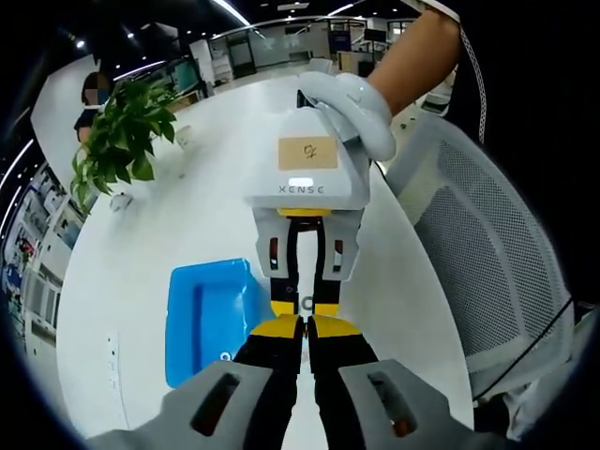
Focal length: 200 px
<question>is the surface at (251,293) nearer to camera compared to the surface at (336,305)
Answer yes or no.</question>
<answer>no</answer>
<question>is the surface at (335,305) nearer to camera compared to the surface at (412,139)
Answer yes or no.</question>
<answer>yes</answer>
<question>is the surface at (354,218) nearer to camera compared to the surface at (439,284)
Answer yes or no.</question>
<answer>yes</answer>
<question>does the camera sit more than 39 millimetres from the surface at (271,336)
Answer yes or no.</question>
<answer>yes</answer>
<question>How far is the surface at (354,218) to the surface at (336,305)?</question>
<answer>approx. 73 millimetres</answer>
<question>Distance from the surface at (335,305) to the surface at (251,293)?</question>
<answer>approx. 113 millimetres</answer>
